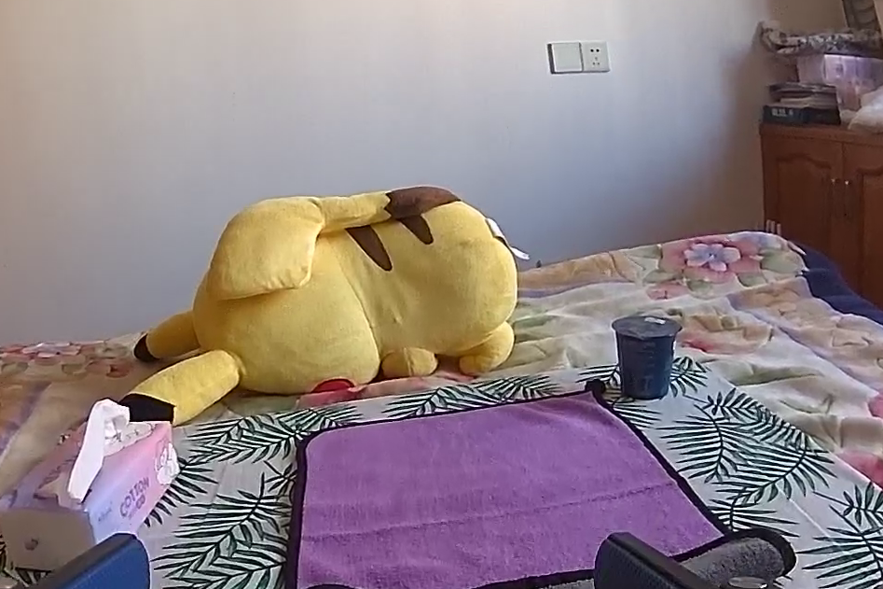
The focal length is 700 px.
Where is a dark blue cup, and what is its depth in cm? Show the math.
Location: (646, 355)
Edge pixels: (645, 316), (649, 400)
Size in pixels = sqrt((649 - 645)^2 + (400 - 316)^2) = 84 px
True size: about 8.2 cm
Depth = focal length * true size / size in pixels = 700 * 8.2 / 84 = 68.3 cm
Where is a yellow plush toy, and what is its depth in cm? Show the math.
Location: (351, 311)
Edge pixels: (310, 196), (339, 383)
Size in pixels = sqrt((339 - 310)^2 + (383 - 196)^2) = 189 px
True size: about 22.4 cm
Depth = focal length * true size / size in pixels = 700 * 22.4 / 189 = 83.0 cm
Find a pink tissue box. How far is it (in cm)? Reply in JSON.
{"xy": [105, 490], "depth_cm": 46.7}
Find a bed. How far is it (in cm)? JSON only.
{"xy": [836, 404], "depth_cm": 60.9}
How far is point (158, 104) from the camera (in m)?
1.660
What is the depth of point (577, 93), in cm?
172.7
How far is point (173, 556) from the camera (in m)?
0.476
